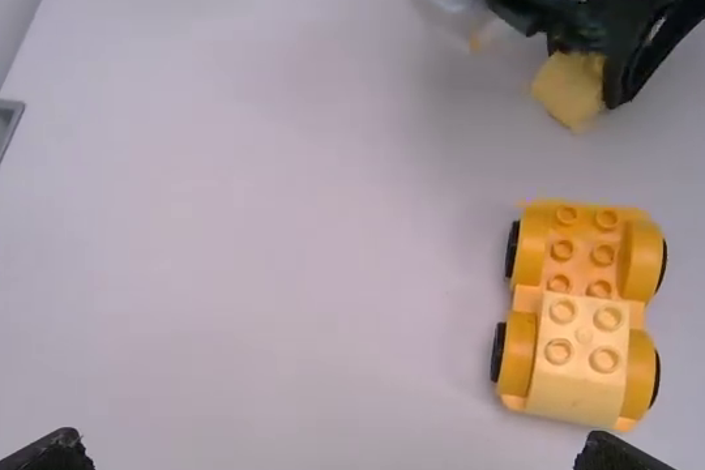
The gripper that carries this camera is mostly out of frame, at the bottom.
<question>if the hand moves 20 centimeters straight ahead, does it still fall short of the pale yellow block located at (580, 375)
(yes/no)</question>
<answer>no</answer>
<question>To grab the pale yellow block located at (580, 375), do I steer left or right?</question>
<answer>My answer: right.</answer>
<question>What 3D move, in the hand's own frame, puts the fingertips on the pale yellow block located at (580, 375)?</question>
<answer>Go 9.4 centimeters right, 4.5 centimeters down and 8.5 centimeters forward.</answer>
